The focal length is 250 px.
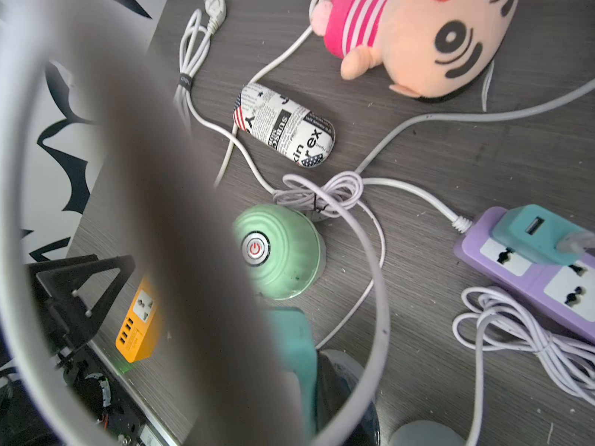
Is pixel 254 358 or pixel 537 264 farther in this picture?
pixel 537 264

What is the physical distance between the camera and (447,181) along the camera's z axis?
0.274 meters

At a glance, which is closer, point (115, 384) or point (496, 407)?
point (496, 407)

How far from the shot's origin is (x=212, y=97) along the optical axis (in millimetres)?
409

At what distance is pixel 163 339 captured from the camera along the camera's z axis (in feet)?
1.216

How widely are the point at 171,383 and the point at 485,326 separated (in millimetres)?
396

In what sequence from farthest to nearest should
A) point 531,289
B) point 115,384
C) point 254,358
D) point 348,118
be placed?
point 115,384
point 348,118
point 531,289
point 254,358

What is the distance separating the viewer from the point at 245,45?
15.76 inches

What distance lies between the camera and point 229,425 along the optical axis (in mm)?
67

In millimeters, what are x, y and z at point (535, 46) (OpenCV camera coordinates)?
(234, -163, 266)

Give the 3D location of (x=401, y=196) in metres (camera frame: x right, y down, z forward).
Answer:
(0.114, -0.028, 0.287)

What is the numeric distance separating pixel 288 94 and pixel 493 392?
0.384 m

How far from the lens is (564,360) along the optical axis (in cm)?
21.1

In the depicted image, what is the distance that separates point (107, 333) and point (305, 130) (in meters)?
0.456

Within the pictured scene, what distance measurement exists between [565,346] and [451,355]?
0.258 feet

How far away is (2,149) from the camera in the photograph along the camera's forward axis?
0.076 m

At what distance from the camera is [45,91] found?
0.404 metres
